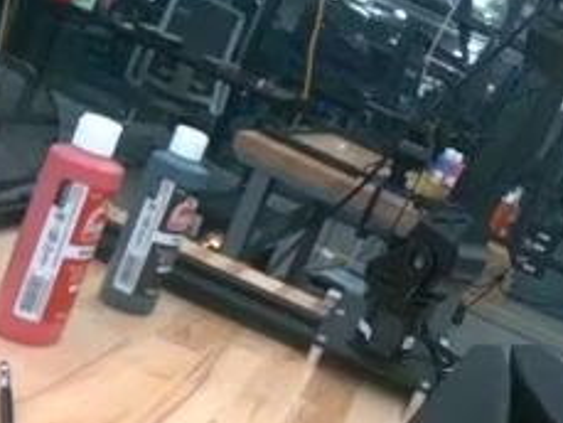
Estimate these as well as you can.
The surface at (559, 222) is farther from the camera than the surface at (77, 362) by 7 feet.
Judging by eye, the surface at (330, 195) is 7 feet from the camera.
The z-distance from the camera to the surface at (306, 247) is 10 feet.
The estimated depth of the surface at (350, 158) from the camera is 8 feet.
From the viewpoint of this photo, the surface at (178, 352) is 2 feet away.
The camera is separated from the surface at (114, 234) by 3 feet.
Measured point to point, the surface at (77, 362) and the surface at (559, 222) are 7 feet apart.
